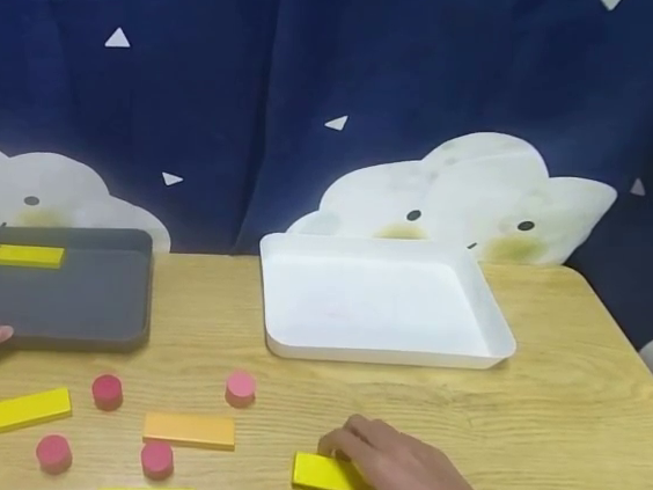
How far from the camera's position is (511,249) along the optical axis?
799 mm

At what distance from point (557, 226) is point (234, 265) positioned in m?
0.390

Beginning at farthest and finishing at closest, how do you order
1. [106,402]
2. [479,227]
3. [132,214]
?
[479,227]
[132,214]
[106,402]

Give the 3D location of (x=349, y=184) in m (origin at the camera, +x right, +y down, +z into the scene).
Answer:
(0.027, -0.082, 0.703)

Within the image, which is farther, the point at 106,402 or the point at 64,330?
the point at 64,330

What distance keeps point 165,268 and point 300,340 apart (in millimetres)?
199

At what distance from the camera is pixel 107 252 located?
0.693 metres

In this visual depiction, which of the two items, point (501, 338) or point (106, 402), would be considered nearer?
point (106, 402)

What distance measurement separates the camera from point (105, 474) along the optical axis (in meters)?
0.507

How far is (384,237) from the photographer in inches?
29.71

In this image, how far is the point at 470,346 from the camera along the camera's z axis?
0.698m

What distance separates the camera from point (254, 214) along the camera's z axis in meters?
0.677

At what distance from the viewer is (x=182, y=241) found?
2.336 feet

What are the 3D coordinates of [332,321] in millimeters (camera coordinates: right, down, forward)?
(4, 99, 689)

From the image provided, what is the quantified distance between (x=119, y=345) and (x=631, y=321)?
606mm

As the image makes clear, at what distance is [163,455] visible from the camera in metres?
0.520

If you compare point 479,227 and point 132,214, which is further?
point 479,227

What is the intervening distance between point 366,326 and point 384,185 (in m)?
0.186

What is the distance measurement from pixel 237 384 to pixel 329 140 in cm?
31.1

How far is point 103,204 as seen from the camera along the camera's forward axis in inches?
25.46

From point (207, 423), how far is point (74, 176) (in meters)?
0.336

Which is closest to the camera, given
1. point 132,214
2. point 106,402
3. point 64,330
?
point 106,402

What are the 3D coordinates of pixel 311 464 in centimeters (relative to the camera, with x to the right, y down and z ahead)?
(-1.7, 22.6, 55.4)
